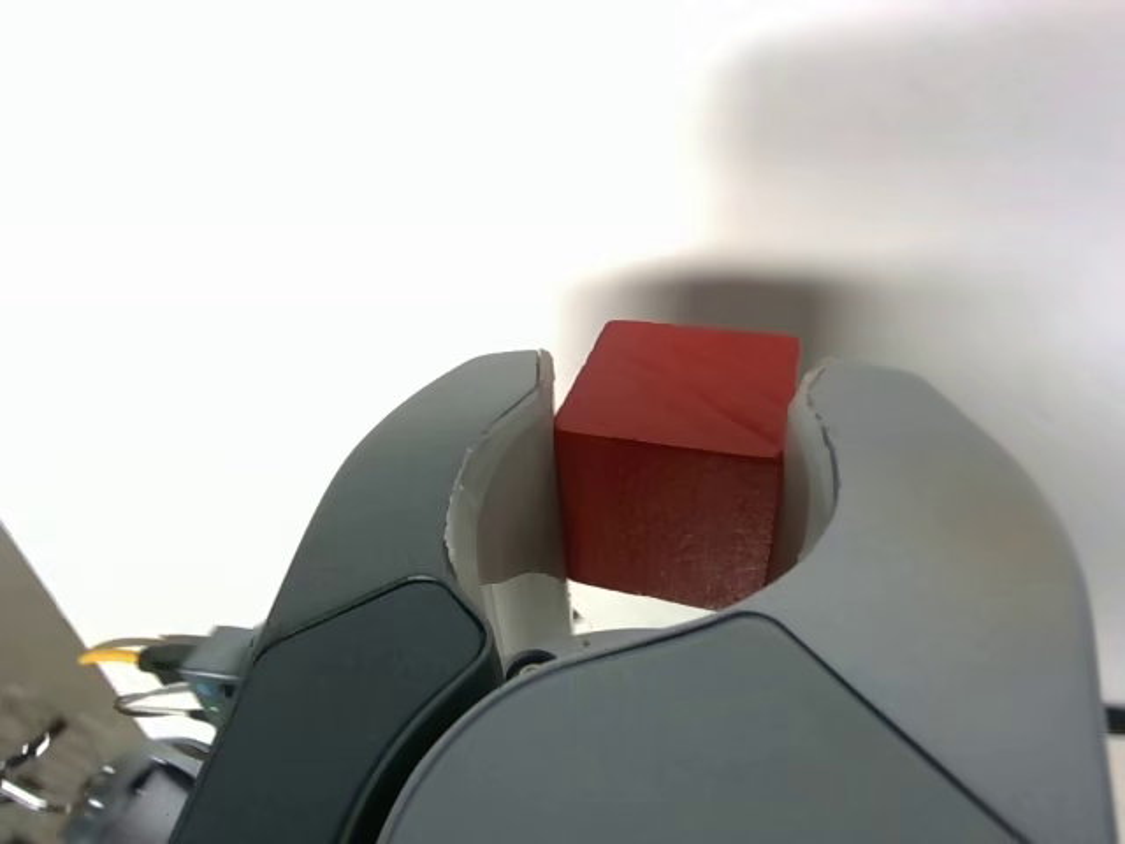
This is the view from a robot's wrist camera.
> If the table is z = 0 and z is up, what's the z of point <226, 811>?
17.9 centimeters
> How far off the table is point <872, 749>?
16.8 centimeters
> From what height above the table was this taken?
20.4 centimeters
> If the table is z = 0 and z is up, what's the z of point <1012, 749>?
16.6 centimeters
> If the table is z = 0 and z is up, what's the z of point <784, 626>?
15.7 centimeters
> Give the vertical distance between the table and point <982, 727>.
16.4 centimeters
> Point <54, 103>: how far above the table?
0.0 centimeters
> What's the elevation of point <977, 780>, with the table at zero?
16.9 centimeters
